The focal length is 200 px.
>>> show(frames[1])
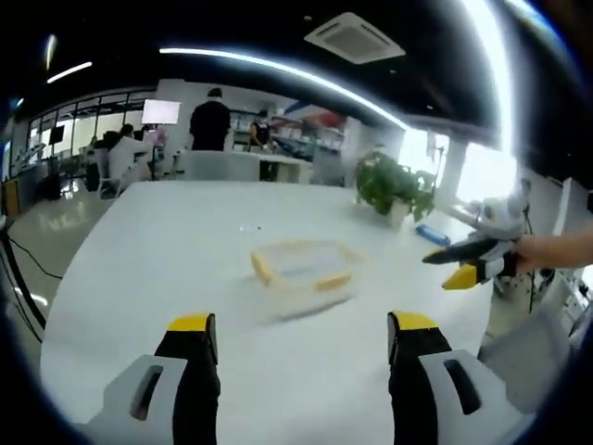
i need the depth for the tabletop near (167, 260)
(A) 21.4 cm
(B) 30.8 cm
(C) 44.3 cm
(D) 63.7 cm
B
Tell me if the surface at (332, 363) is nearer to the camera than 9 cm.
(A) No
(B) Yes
A
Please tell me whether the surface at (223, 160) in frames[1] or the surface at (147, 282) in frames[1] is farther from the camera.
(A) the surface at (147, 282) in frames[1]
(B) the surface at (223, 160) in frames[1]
B
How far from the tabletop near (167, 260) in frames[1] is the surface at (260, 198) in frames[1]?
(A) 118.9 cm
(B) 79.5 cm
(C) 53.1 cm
C
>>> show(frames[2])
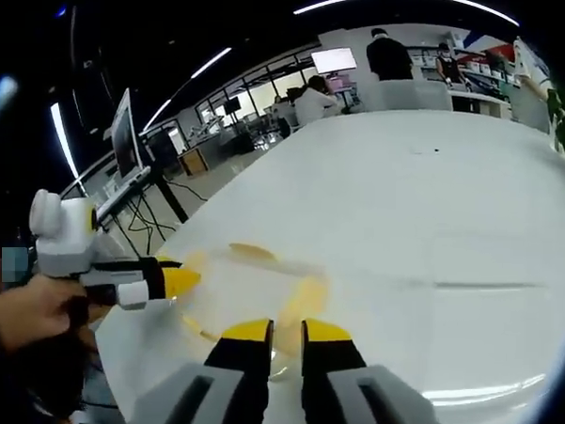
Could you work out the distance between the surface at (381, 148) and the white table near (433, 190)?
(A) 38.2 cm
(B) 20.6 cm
B
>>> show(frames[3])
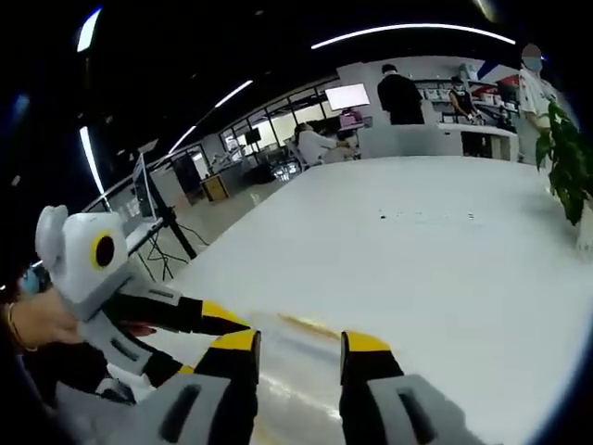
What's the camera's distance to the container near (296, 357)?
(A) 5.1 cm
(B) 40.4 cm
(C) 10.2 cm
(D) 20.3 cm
D
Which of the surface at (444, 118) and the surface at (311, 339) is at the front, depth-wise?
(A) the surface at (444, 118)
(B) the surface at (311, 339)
B
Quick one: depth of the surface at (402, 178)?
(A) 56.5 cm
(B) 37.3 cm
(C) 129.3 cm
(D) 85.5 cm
A
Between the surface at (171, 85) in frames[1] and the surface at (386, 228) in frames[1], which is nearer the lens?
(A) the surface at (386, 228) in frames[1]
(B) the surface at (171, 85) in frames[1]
A
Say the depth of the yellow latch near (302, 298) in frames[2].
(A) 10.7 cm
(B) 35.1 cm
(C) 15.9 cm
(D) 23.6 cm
C
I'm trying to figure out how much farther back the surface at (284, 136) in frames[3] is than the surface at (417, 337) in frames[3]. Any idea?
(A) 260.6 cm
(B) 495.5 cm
B
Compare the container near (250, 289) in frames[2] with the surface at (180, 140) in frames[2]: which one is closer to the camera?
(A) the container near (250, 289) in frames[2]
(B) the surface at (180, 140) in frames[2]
A
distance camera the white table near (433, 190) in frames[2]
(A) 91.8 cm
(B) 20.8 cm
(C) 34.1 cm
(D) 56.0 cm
B
